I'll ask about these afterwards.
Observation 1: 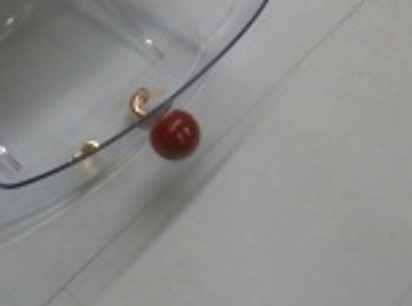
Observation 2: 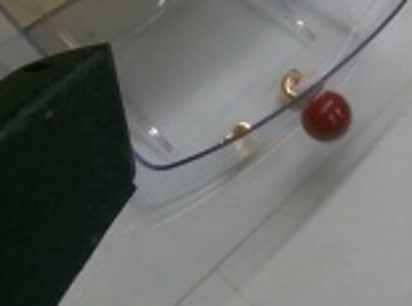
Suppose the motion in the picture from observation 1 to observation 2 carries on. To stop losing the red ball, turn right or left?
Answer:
right
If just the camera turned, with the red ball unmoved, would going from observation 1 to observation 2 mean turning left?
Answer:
yes
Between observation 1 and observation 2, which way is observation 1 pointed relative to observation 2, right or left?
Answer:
right
